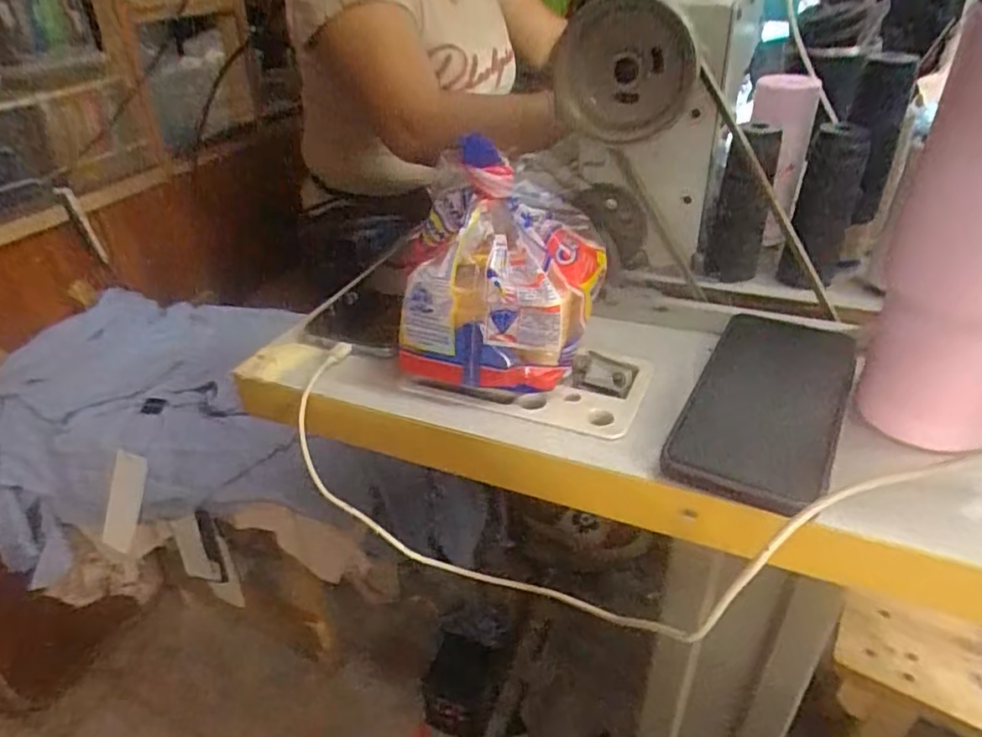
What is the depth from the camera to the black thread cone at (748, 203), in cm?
49.9
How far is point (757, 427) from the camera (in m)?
0.363
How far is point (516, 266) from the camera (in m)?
0.355
